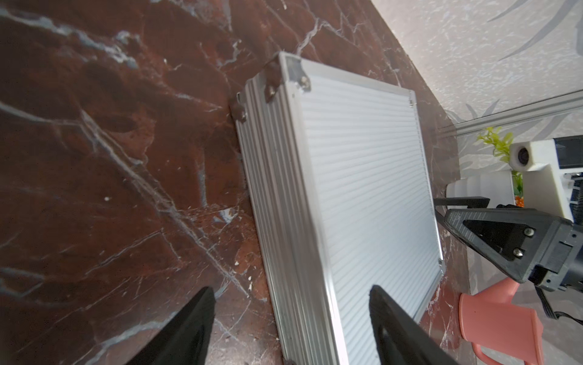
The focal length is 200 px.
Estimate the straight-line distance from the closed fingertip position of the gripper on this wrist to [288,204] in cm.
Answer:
4.6

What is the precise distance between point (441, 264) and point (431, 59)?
45.8 cm

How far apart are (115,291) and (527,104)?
37.08 inches

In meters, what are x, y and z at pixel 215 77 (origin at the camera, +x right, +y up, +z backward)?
(-0.055, 0.071, -0.150)

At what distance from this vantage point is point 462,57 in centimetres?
47.0

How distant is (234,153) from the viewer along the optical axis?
154 millimetres

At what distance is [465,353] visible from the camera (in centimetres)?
47.7

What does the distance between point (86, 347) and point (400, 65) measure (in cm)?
51.8

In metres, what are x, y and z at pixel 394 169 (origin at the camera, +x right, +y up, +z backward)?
(0.096, 0.010, -0.188)

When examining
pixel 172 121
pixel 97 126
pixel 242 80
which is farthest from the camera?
pixel 242 80

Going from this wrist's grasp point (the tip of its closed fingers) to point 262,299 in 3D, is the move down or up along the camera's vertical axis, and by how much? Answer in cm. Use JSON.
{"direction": "down", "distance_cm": 3.4}

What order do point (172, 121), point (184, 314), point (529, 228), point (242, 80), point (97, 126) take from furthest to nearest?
point (529, 228), point (242, 80), point (172, 121), point (97, 126), point (184, 314)

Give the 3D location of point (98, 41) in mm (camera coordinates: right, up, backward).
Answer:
(-103, 70, -109)

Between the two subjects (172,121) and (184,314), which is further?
(172,121)

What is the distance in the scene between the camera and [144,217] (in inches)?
4.49

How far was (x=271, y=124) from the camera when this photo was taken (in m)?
0.121

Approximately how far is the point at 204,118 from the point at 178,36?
52 millimetres

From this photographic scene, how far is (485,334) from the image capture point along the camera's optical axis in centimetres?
43.9

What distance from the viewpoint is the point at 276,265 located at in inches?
5.69

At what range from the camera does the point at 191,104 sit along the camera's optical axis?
0.137 m

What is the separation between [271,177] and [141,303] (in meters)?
0.095

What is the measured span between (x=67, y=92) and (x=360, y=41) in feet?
1.096

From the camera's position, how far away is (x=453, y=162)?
597mm

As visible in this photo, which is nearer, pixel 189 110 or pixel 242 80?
pixel 189 110

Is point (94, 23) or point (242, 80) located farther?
point (242, 80)

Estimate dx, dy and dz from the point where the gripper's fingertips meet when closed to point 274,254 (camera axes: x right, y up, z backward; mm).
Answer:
(-12, 2, -49)

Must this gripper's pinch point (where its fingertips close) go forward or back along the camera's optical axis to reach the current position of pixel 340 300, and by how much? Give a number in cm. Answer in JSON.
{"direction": "forward", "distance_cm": 2.5}
